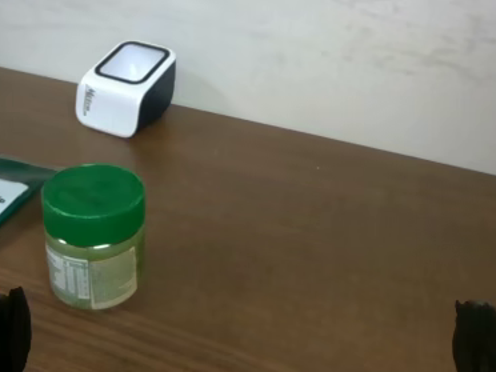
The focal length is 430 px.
open gripper how much for the smooth green lid near (x=92, y=194) in mm? -> 63 mm
